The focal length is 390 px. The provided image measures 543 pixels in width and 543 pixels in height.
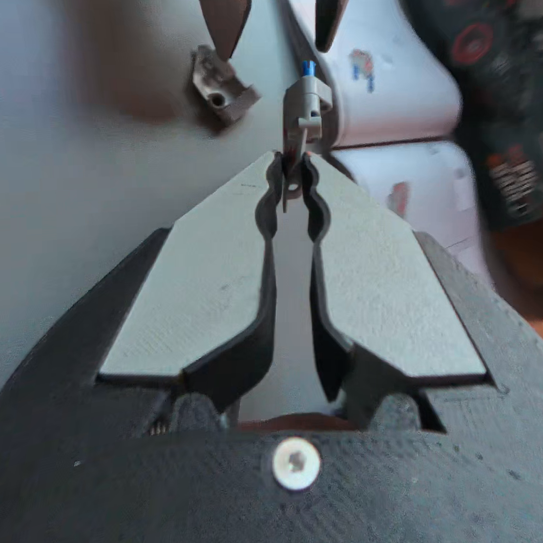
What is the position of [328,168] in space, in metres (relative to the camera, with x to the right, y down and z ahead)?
(0.018, -0.033, 0.117)

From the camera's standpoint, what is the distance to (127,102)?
6.18 inches

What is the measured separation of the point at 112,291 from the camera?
83 millimetres

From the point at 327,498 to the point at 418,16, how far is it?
35.3cm

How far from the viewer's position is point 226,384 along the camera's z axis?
0.246ft

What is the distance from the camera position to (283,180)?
138 mm

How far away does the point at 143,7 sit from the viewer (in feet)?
0.54

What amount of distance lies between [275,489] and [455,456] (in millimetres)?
23

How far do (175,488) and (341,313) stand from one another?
0.04 metres

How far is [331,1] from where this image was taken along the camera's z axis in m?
0.15

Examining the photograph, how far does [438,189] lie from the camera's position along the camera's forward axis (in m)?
0.25

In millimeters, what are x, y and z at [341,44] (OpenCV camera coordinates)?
(42, -137, 212)

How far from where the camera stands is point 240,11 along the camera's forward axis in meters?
0.13

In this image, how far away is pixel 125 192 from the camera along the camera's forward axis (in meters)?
0.15

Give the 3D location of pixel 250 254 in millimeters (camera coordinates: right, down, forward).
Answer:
(-5, -5, 90)
